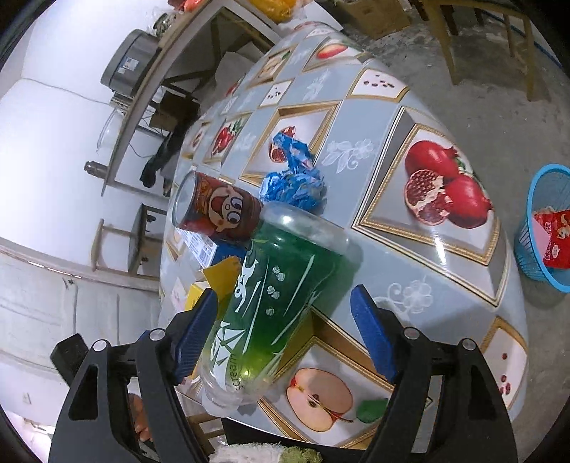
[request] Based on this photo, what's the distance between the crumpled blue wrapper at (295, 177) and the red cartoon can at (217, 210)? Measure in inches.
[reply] 3.3 in.
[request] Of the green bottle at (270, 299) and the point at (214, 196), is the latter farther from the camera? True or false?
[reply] True.
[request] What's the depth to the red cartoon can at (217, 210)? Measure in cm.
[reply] 21.5 cm.
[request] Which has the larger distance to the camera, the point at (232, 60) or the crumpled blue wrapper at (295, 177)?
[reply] The point at (232, 60).
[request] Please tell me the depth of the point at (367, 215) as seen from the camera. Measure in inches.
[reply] 6.6 in.
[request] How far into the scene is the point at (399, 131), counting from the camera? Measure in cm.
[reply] 15.8 cm.
